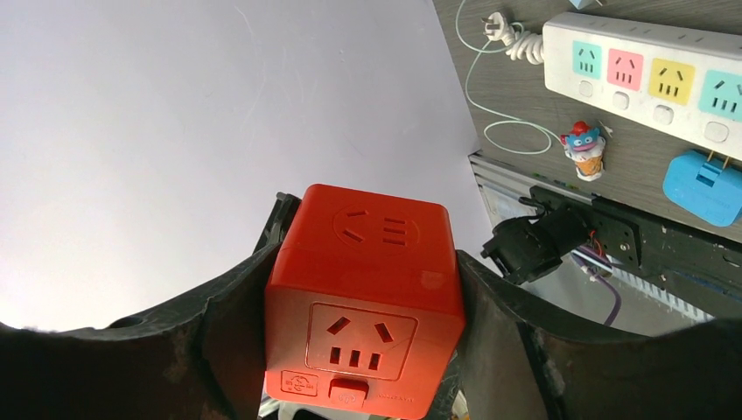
### True or false: from the camera, it is false that the red plug is left of the white power strip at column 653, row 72?
false

### If you rotated this photo by 180 degrees, would the red plug be the lower of the two, compared with the white power strip?
no

### If a cursor that belongs on the red plug sat on the white power strip instead, which way would it be off, right or left?
right

### Under the convention that brightness falls off with distance from the lens in a depth image, which object shows up more dimly, the white power strip or the red plug?
the white power strip

### For which would a laser rangefinder at the camera measure a longer light flight time: the red plug or the white power strip?
the white power strip

